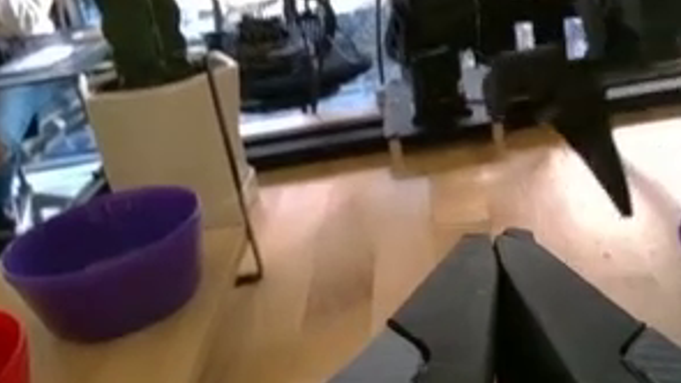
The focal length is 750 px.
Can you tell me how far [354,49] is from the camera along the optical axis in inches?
103.73

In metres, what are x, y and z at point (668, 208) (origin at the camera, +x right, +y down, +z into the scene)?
(0.259, 0.014, 0.568)

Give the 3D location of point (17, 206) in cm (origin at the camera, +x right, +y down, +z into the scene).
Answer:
(-110.6, 4.5, 272.6)

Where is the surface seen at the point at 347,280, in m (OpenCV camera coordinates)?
(0.007, 0.065, 0.568)

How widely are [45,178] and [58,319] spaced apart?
2455 mm

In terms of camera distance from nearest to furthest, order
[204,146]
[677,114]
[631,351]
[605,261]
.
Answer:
[631,351]
[605,261]
[204,146]
[677,114]

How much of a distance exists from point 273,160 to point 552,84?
410 millimetres

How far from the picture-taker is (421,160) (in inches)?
29.96

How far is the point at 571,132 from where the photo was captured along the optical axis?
17.95 inches

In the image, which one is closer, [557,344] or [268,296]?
[557,344]

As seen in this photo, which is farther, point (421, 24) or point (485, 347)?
point (421, 24)

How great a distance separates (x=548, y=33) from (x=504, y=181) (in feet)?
1.968

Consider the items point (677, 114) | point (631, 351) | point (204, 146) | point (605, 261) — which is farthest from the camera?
point (677, 114)

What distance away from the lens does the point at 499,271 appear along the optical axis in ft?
0.288

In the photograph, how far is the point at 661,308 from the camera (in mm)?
457

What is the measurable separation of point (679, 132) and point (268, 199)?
40.6 centimetres

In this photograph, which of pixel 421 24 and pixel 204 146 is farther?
pixel 421 24

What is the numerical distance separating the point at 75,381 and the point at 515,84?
0.319 metres

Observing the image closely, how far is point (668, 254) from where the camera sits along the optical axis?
506 millimetres

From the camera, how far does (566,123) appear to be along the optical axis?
45.2cm

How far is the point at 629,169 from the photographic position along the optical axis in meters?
0.643

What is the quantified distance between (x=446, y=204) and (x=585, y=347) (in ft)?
1.945

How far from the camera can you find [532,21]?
3.856 feet
